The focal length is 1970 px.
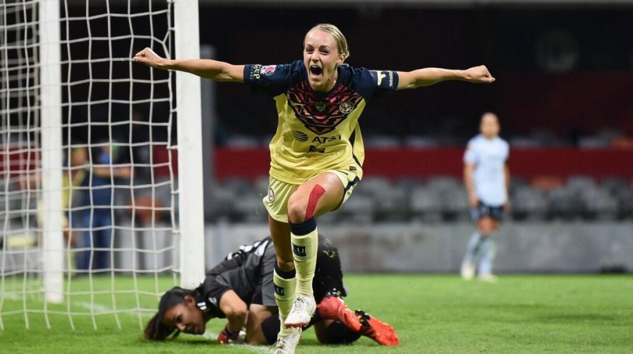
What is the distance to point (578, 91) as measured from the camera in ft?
133

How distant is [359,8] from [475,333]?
918 inches

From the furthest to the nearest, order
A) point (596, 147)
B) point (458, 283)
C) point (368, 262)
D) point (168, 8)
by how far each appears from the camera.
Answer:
point (596, 147) → point (368, 262) → point (458, 283) → point (168, 8)

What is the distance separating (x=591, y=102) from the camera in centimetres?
4034

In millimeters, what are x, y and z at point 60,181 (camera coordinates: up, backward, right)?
(-44, -18109, -2356)

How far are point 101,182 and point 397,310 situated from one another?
10.0 meters

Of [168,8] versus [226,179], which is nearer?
[168,8]

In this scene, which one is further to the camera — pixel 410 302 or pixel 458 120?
pixel 458 120

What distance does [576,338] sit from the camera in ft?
43.9

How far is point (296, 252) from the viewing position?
1120 centimetres

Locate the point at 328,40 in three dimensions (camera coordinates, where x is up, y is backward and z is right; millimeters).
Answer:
(774, -11203, 71)

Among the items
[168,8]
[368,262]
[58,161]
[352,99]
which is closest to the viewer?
[352,99]

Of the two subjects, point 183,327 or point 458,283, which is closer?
point 183,327

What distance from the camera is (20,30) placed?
77.8 ft

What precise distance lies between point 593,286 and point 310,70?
511 inches

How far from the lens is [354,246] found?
30.7 metres

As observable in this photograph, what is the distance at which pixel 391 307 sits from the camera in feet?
60.3

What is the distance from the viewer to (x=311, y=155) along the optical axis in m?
11.9

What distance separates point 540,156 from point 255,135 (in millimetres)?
6180

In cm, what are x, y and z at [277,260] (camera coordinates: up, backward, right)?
(-52, -1221, -24)

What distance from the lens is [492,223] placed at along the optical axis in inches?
1009

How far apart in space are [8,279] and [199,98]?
37.2ft

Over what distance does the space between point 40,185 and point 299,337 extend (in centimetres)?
1324
